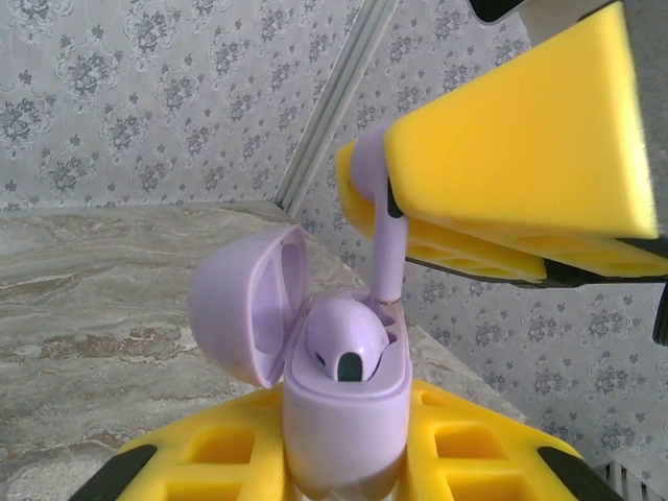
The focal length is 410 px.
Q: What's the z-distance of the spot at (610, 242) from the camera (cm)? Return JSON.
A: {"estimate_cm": 6.4}
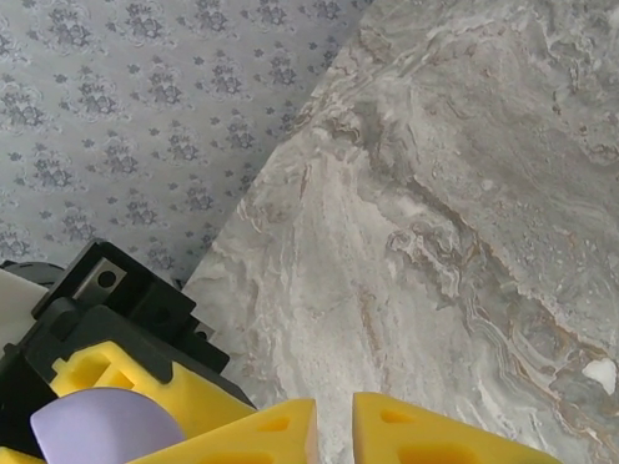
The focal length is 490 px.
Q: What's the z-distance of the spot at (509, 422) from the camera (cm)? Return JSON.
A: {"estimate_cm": 32.7}
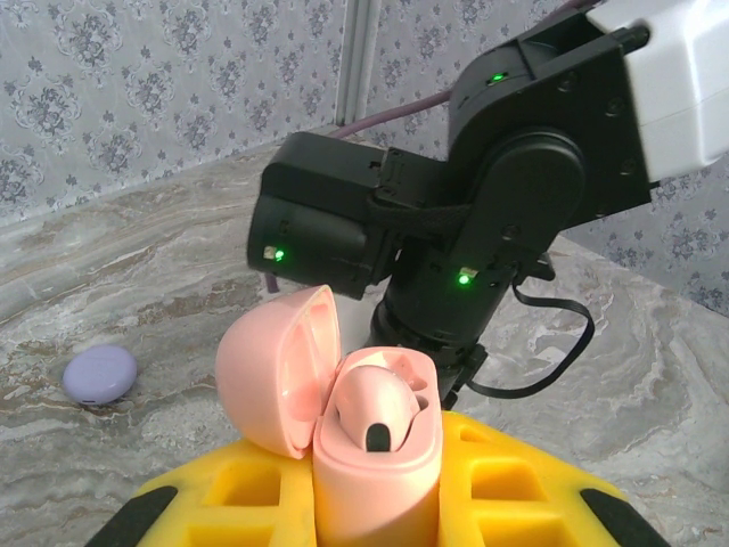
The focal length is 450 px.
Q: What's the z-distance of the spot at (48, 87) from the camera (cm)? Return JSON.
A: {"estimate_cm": 46.1}
